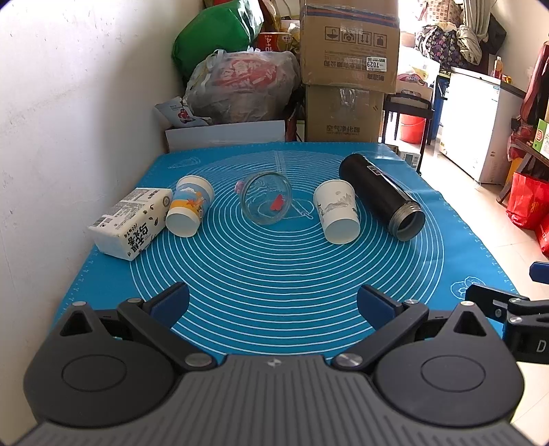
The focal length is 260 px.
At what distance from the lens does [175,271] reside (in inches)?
12.37

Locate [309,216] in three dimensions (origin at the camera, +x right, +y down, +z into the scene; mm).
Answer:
(54, -13, 402)

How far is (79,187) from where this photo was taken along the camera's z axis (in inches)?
13.37

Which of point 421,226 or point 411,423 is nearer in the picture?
point 411,423

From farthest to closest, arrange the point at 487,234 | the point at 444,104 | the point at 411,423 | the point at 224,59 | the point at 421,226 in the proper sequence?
1. the point at 444,104
2. the point at 487,234
3. the point at 224,59
4. the point at 421,226
5. the point at 411,423

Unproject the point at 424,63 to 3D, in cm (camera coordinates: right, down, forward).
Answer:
(51.2, -55.6, 64.2)

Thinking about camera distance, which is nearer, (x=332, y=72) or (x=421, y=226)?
(x=421, y=226)

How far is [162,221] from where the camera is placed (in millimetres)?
371

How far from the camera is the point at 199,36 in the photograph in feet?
2.043

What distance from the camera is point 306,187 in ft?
1.572

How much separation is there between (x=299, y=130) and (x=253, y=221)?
55.7 centimetres

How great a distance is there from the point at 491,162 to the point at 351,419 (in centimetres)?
211.1

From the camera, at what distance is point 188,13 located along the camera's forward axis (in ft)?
2.489

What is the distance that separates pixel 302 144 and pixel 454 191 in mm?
1287

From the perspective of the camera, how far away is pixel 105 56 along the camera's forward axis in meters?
0.349

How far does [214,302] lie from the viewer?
0.276 metres

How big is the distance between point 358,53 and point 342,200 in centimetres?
44.4

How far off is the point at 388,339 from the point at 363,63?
0.662 m

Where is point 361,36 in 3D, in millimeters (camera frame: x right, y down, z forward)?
(211, -465, 479)

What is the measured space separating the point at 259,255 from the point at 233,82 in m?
0.556

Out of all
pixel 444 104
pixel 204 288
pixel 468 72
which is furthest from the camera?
pixel 444 104

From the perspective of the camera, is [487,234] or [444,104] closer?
[487,234]

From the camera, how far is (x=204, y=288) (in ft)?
0.960
